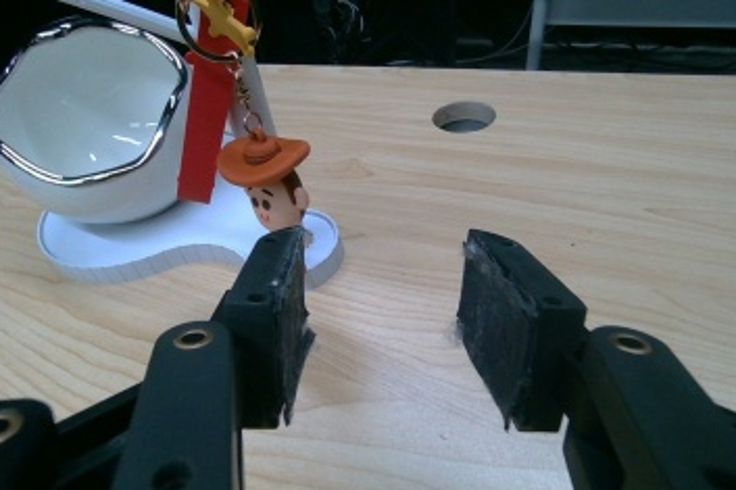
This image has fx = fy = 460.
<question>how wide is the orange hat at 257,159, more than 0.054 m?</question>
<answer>No.</answer>
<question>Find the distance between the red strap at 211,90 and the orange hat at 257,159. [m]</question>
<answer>0.033 m.</answer>
